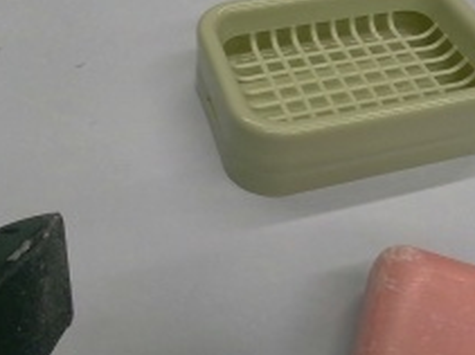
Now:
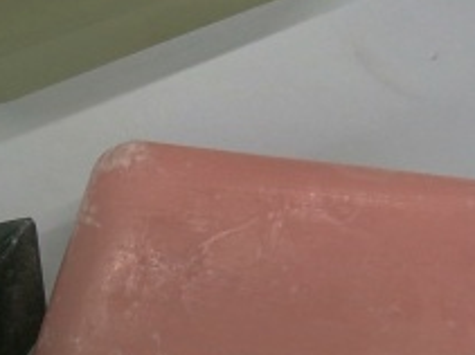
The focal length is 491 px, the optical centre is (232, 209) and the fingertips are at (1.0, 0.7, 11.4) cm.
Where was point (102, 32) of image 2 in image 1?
[353, 165]
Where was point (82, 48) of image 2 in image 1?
[338, 172]
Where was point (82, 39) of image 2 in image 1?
[340, 167]
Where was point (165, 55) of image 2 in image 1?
[384, 183]
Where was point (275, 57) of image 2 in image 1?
[458, 197]
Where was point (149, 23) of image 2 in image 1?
[381, 163]
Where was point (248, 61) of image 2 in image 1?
[440, 197]
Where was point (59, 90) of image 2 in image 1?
[315, 195]
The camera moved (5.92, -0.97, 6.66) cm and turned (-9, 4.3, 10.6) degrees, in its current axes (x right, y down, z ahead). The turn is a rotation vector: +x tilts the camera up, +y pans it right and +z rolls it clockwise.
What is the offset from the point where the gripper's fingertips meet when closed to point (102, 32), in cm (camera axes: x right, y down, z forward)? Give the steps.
Match in image 1: (353, 165)
Lens distortion: small
Corrected for the turn = (353, 165) rotated by (9, -4.3, -10.6) degrees = (300, 68)
Parallax in x = 300 - 102 = 198 px
Pixels from centre = 300 - 232 = 68 px
Depth = (focal length × move right - pixels from centre × move ahead) / parallax = (491 × 5.92 - 68 × 6.66) / 198 = (2906.72 - 452.88) / 198 = 2453.84 / 198 = 12.4 cm
Right of the camera = (x - centre x) × depth / focal length = (102 - 232) × 12.4 / 491 = -3.3 cm
Down from the camera = (y - centre y) × depth / focal length = (32 - 209) × 12.4 / 491 = -4.5 cm
Offset = (right, down, depth) - fingertips = (-3.3, -4.5, 12.4) - (1.0, 0.7, 11.4) = (-4.3, -5.2, 1.0) cm
Would closing now pinch that exact spot? no
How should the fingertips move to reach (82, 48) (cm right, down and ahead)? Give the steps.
Match in image 1: (338, 172)
Lens distortion: small
Corrected for the turn = (338, 172) rotated by (9, -4.3, -10.6) degrees = (287, 78)
Parallax in x = 287 - 82 = 205 px
Pixels from centre = 287 - 232 = 55 px
Depth = (focal length × move right - pixels from centre × move ahead) / parallax = (491 × 5.92 - 55 × 6.66) / 205 = (2906.72 - 366.3) / 205 = 2540.42 / 205 = 12.4 cm
Right of the camera = (x - centre x) × depth / focal length = (82 - 232) × 12.4 / 491 = -3.8 cm
Down from the camera = (y - centre y) × depth / focal length = (48 - 209) × 12.4 / 491 = -4.1 cm
Offset = (right, down, depth) - fingertips = (-3.8, -4.1, 12.4) - (1.0, 0.7, 11.4) = (-4.8, -4.8, 1.0) cm
Would closing now pinch that exact spot? no
